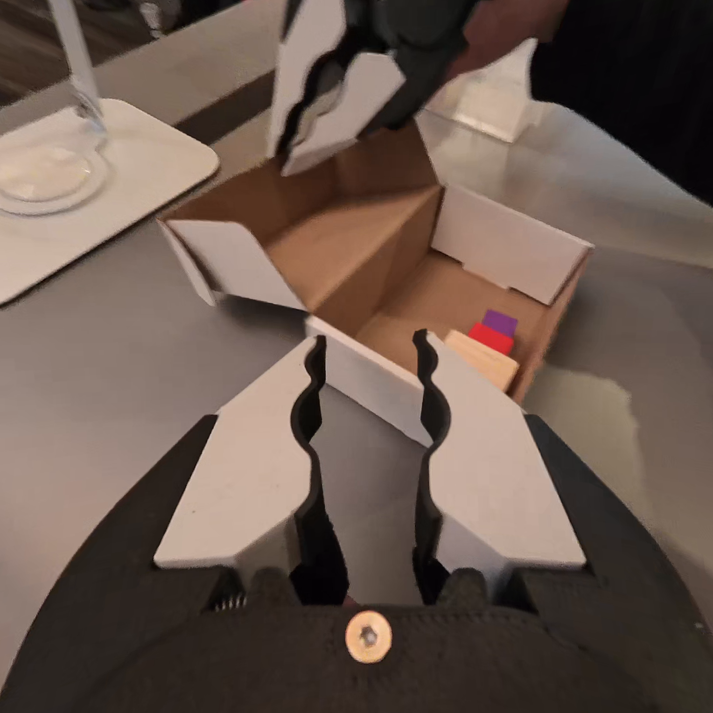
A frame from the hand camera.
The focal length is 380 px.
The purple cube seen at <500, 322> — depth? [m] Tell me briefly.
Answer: Around 0.233 meters.
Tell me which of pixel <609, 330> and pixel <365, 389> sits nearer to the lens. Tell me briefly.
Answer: Pixel <365, 389> is nearer the lens.
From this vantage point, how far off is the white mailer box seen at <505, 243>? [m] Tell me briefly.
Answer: Estimated at 0.264 meters.
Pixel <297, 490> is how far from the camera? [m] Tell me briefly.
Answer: It's 0.073 meters away.
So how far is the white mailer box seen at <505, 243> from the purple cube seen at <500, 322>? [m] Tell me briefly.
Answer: Around 0.067 meters.
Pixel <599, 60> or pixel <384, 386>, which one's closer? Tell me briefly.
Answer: It looks like pixel <384, 386> is nearer.
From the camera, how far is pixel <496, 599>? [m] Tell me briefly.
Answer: I'd say 0.063 meters.
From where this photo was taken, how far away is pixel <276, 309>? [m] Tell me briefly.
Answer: Approximately 0.266 meters.
